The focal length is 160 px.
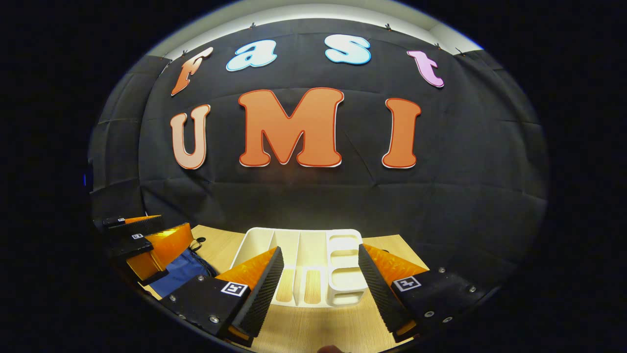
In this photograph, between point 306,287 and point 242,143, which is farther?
point 242,143

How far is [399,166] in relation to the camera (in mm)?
533

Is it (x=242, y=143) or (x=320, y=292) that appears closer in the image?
(x=320, y=292)

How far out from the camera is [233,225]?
0.654m

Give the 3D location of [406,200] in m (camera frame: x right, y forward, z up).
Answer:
(0.391, 0.578, -0.098)

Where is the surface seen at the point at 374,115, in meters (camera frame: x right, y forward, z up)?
(0.215, 0.484, 0.262)

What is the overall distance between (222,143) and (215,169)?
0.128 m

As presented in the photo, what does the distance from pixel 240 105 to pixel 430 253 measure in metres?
1.331

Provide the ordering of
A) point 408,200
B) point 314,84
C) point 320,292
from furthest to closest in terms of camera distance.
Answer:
point 408,200 → point 314,84 → point 320,292

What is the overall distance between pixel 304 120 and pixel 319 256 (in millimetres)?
523

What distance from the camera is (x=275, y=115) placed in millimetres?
489

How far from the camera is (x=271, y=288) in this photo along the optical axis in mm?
93

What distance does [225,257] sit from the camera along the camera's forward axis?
0.494m

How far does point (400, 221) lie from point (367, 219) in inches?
6.75

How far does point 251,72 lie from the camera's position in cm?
45.4

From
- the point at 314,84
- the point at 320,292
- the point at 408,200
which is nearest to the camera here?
the point at 320,292

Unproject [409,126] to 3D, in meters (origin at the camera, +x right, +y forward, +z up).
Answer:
(0.366, 0.489, 0.234)

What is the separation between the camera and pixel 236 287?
66mm

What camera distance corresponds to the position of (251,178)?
0.569 metres

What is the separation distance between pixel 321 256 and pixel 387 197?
1.172 feet

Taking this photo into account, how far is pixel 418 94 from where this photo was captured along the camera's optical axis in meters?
0.459

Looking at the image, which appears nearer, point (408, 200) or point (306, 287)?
point (306, 287)

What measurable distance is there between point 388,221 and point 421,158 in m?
0.341
